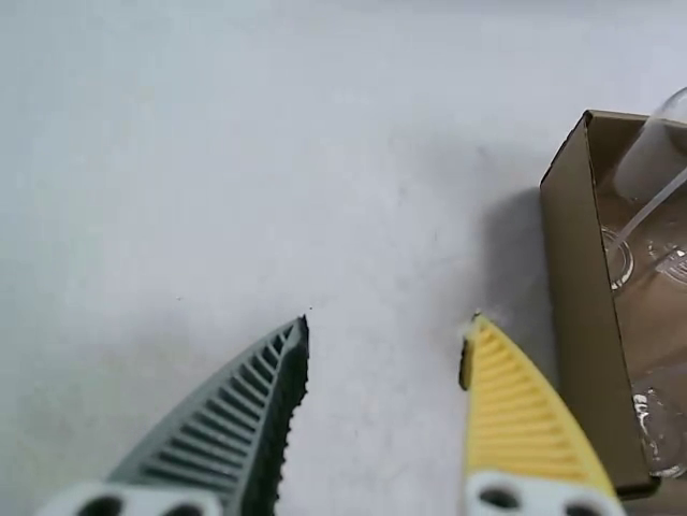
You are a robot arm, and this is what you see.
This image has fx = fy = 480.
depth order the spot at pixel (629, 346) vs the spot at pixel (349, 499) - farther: spot at pixel (629, 346)
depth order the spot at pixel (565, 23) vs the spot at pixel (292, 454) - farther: spot at pixel (565, 23)
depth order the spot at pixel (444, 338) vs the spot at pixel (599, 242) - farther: spot at pixel (444, 338)
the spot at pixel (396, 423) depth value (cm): 19.9
